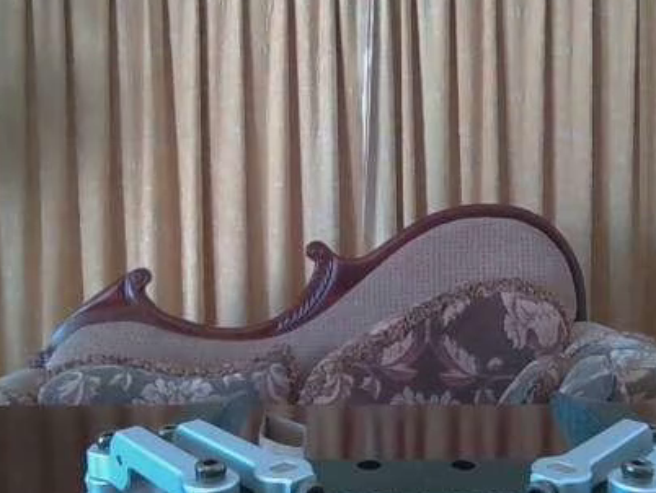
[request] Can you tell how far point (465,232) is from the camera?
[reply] 1.90 m.
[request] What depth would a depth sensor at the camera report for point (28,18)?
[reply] 2.55 m.
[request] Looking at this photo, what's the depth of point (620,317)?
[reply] 2.43 m.
